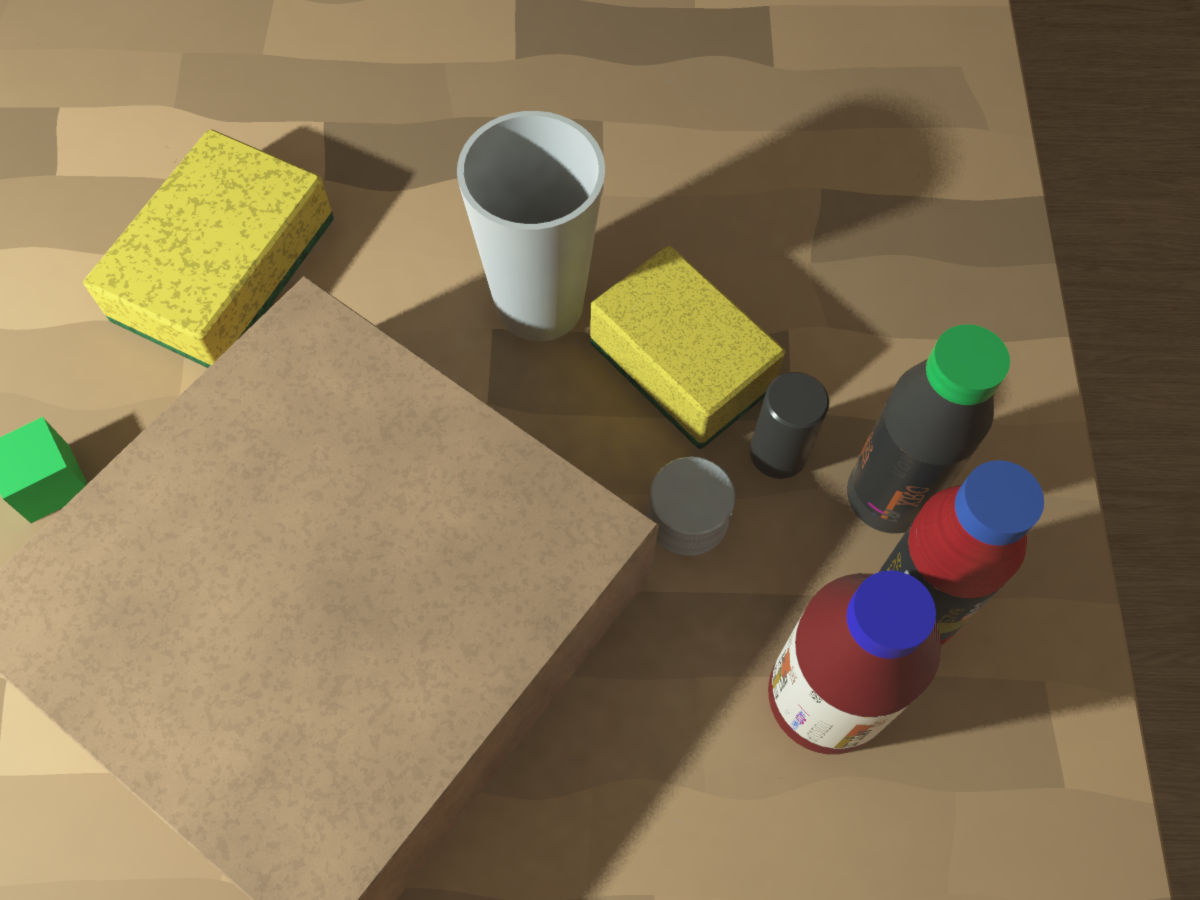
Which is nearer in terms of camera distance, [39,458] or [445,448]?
[445,448]

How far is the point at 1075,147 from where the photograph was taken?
65.83 inches

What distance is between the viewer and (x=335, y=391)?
0.537 metres

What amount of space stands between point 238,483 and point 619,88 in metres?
0.343

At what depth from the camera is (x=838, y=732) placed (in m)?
0.495

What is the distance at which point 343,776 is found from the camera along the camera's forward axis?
1.521 ft

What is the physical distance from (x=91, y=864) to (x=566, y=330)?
0.339 meters

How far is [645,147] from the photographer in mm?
684

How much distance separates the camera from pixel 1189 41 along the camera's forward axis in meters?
1.761

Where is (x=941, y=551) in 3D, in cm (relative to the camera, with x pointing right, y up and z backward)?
(13.7, -4.1, -46.9)

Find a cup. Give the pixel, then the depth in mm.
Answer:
[534,189], 589 mm

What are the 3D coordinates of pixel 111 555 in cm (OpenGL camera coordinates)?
(-20.9, -4.5, -50.2)

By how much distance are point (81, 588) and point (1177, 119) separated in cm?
168.6

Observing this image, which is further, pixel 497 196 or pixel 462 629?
pixel 497 196

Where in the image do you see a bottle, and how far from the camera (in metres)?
[855, 661], 0.444 metres

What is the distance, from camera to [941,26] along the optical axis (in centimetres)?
72.7

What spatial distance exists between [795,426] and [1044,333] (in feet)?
0.603

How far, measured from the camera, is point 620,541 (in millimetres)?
507

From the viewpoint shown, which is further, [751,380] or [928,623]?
[751,380]
